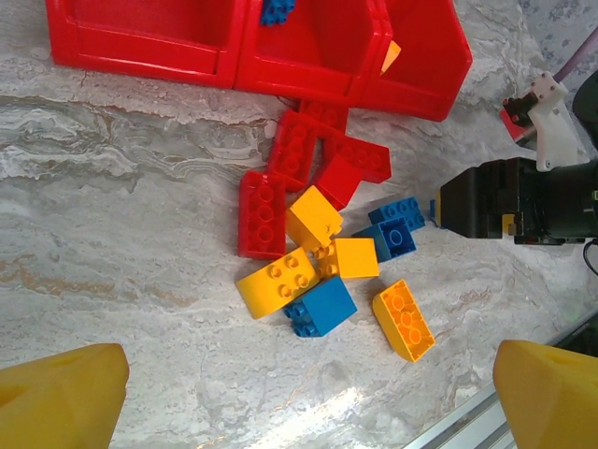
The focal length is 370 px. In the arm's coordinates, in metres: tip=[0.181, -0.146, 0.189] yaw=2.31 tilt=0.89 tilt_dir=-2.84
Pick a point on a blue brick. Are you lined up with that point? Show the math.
Blue brick: pixel (320, 309)
Going straight down, the gripper lands at: (184, 357)
Error right in the image ~ 0.088 m
Error up in the image ~ 0.033 m
Image right, in the arm's axes = (cos(yaw), sin(yaw)) = (cos(2.31), sin(2.31)) = (-0.674, 0.739)
Image up, in the arm's axes = (-sin(yaw), cos(yaw)) = (-0.739, -0.674)
Move = error right * image right + error up * image up = 0.088 * (-0.674, 0.739) + 0.033 * (-0.739, -0.674) = (-0.084, 0.043) m
Target = tip + move = (0.181, -0.146) + (-0.084, 0.043) = (0.097, -0.103) m
Distance to move = sqrt((-0.084)**2 + 0.043**2) = 0.094 m
Lined up (within 0.02 m)? 0.094 >= 0.02, so no
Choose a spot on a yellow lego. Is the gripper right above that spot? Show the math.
Yellow lego: pixel (397, 312)
Going straight down, the gripper lands at: (184, 357)
Error right in the image ~ 0.172 m
Error up in the image ~ 0.036 m
Image right, in the arm's axes = (cos(yaw), sin(yaw)) = (cos(2.31), sin(2.31)) = (-0.674, 0.739)
Image up, in the arm's axes = (-sin(yaw), cos(yaw)) = (-0.739, -0.674)
Move = error right * image right + error up * image up = 0.172 * (-0.674, 0.739) + 0.036 * (-0.739, -0.674) = (-0.143, 0.103) m
Target = tip + move = (0.181, -0.146) + (-0.143, 0.103) = (0.038, -0.043) m
Distance to move = sqrt((-0.143)**2 + 0.103**2) = 0.176 m
Lined up (within 0.02 m)? 0.176 >= 0.02, so no
